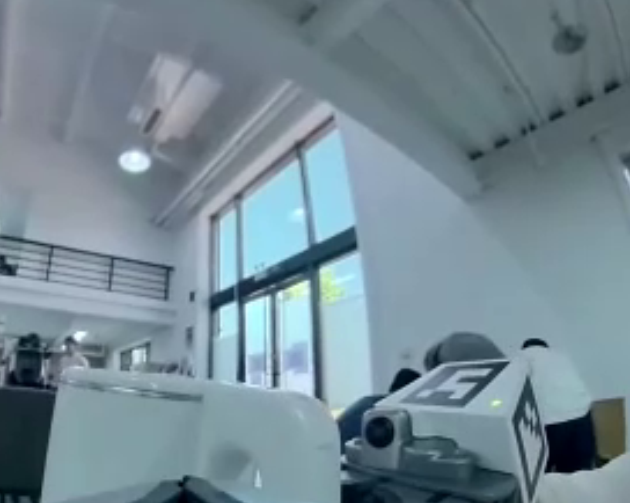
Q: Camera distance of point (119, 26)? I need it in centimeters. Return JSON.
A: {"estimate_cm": 377}
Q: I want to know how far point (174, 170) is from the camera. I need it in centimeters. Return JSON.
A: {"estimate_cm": 676}
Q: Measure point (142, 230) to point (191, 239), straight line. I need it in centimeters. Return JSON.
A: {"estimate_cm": 98}
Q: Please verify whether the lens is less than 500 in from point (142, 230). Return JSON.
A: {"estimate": true}
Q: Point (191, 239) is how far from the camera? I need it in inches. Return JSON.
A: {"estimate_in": 252}
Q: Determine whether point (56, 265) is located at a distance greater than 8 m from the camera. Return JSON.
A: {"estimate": false}
